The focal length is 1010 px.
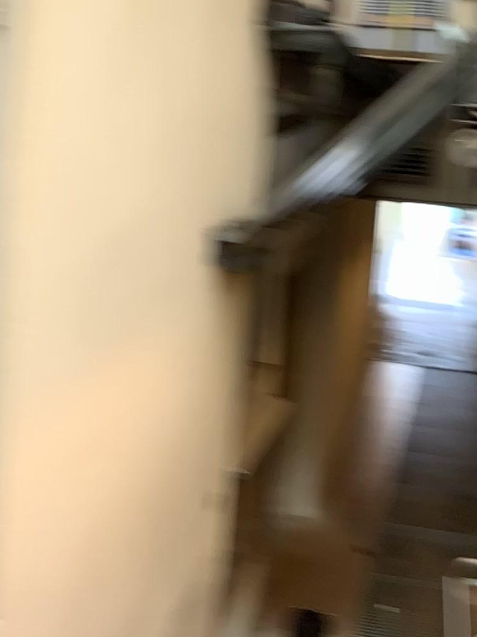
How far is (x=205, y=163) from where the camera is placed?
3.71m

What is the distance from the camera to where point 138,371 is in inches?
130

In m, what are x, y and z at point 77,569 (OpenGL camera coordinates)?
(-0.45, -0.71, -3.00)

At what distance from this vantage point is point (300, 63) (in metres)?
4.37

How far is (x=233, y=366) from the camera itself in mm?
4561

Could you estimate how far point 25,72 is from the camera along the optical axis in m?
2.24

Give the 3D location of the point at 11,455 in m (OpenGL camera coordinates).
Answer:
(-0.54, -0.32, -2.49)

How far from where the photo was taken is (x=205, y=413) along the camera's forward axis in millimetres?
4156

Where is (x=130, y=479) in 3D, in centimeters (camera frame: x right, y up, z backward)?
(-35, -51, -336)

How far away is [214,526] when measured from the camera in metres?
4.41

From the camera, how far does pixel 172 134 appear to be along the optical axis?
3.30 metres

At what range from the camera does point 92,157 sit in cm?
266
